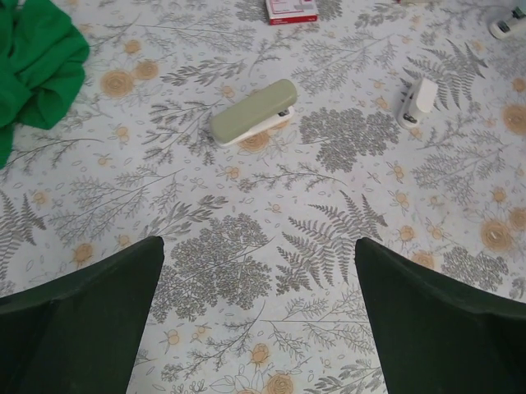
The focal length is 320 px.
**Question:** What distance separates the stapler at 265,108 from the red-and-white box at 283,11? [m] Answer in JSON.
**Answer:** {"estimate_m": 0.173}

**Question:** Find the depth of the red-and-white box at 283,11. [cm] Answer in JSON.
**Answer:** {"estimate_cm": 42.7}

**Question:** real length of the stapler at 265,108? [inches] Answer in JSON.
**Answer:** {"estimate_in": 4.1}

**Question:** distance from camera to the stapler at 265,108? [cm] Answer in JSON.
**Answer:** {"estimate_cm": 35.2}

